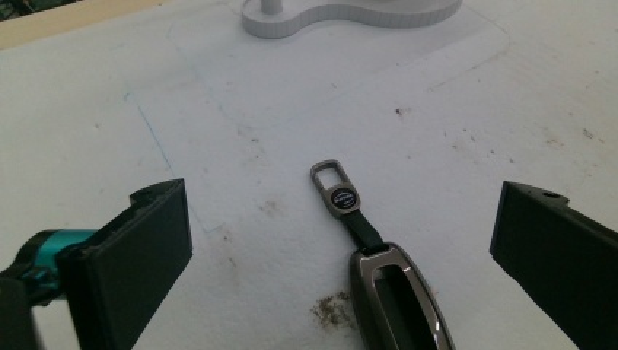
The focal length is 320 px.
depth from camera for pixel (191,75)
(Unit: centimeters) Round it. It's roughly 27 centimeters from the lens.
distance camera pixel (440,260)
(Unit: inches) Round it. Around 7 inches.
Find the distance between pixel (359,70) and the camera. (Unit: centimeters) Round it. Roughly 28 centimeters.
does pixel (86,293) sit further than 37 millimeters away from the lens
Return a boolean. true
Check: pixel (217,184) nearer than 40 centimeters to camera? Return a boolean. true
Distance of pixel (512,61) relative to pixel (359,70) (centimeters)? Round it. It's about 15 centimeters.
